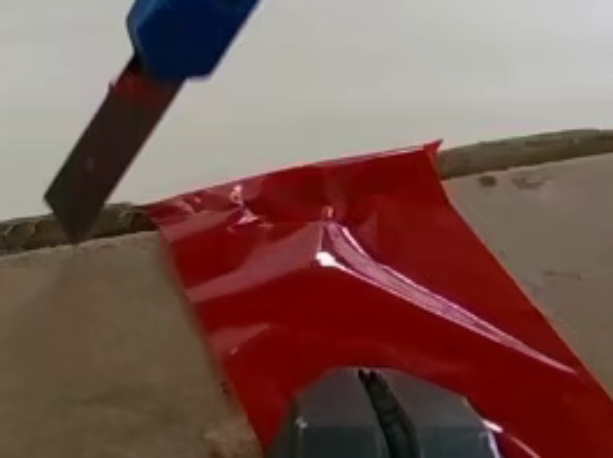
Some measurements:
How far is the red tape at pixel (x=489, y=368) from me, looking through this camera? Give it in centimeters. Maybe 12.3 centimeters.
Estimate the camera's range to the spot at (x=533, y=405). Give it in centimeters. The spot at (x=533, y=405) sits about 11.9 centimeters away.
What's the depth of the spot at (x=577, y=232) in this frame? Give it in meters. The camera is 0.153 meters from the spot at (x=577, y=232).
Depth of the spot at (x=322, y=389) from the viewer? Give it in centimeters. Estimated at 8.4 centimeters.
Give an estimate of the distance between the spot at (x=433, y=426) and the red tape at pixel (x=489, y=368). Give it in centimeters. Best guess: 5.3 centimeters.
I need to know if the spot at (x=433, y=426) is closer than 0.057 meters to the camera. No.
